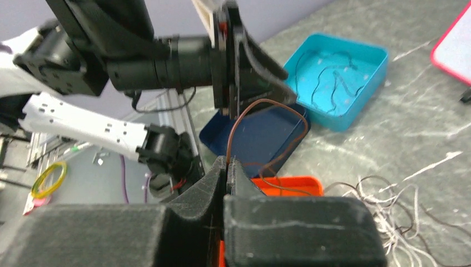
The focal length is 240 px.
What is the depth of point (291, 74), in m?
0.587
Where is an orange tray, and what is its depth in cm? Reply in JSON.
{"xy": [306, 183], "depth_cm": 43.4}
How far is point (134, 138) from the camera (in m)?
0.451
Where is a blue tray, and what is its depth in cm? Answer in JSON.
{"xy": [336, 67], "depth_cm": 56.2}
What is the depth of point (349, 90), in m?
0.519
